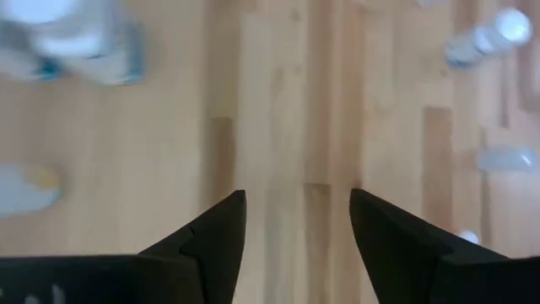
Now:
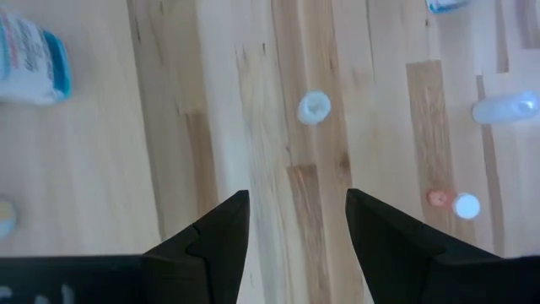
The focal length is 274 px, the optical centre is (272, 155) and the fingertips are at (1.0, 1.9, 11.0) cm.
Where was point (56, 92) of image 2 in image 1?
[127, 76]
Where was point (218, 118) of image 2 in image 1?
[246, 128]
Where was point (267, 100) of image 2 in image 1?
[295, 118]
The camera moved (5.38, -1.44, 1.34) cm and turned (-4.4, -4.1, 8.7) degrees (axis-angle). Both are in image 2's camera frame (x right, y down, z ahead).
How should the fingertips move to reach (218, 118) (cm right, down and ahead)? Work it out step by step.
Same point in image 1: (246, 128)
Lens distortion: small
Without the rotation = (246, 128) rotated by (4.4, 4.1, -8.7) degrees = (260, 110)
Shift in x = 260 - 218 = 42 px
Pixels from centre = 260 - 272 = -12 px
Depth = (focal length * move right - pixels from centre * move ahead) / shift = (274 * 5.38 - (-12) * 1.34) / 42 = (1474.12 - (-16.08)) / 42 = 1490.2 / 42 = 35.5 cm
Right of the camera = (x - centre x) * depth / focal length = (218 - 272) * 35.5 / 274 = -7.0 cm
Down from the camera = (y - centre y) * depth / focal length = (118 - 155) * 35.5 / 274 = -4.8 cm
Offset = (right, down, depth) - fingertips = (-7.0, -4.8, 35.5) - (1.0, 1.9, 11.0) = (-8.0, -6.7, 24.5) cm
Would closing now pinch that exact spot? no
